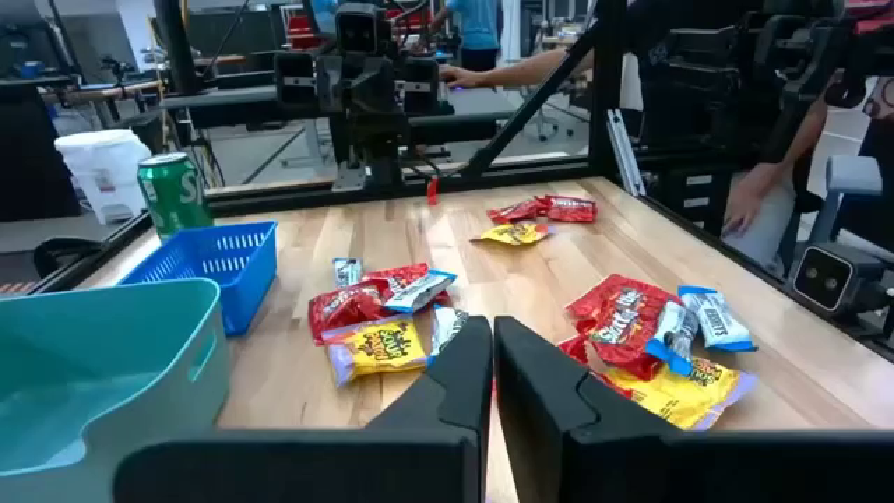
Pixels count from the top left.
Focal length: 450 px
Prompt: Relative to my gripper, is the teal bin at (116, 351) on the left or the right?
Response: Left, judging by the image.

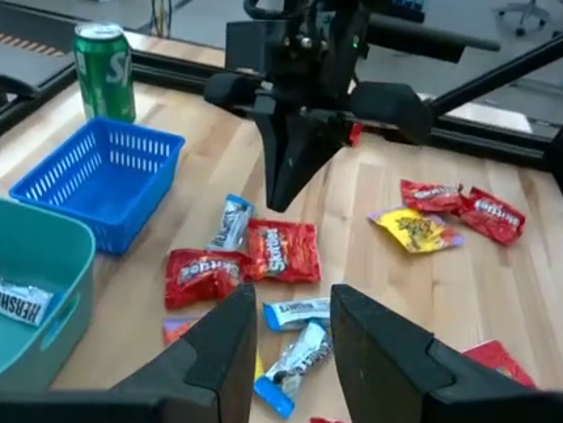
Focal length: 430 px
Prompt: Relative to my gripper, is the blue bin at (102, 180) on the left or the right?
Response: Left, judging by the image.

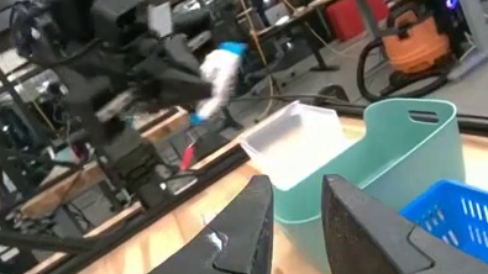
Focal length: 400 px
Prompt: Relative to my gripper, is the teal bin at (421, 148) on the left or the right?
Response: Right, judging by the image.

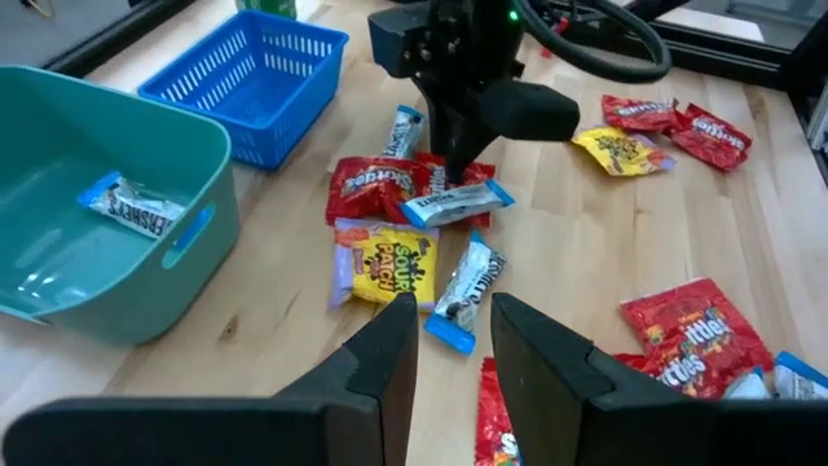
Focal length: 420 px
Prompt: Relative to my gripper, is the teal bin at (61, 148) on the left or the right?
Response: Left, judging by the image.

